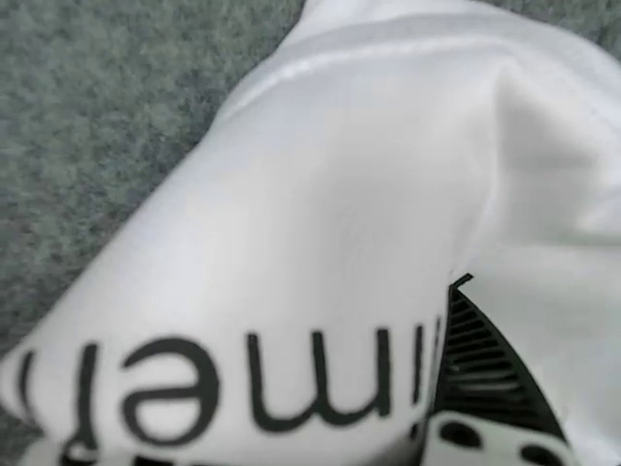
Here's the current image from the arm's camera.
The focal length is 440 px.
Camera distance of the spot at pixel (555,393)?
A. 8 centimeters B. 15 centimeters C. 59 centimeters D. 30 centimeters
B. 15 centimeters
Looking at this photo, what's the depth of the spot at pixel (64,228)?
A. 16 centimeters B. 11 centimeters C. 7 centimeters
B. 11 centimeters
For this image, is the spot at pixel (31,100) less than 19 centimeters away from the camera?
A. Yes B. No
A. Yes
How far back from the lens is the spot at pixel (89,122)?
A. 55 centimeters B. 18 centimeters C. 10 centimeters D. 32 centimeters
C. 10 centimeters
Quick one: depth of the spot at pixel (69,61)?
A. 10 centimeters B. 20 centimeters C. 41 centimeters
A. 10 centimeters
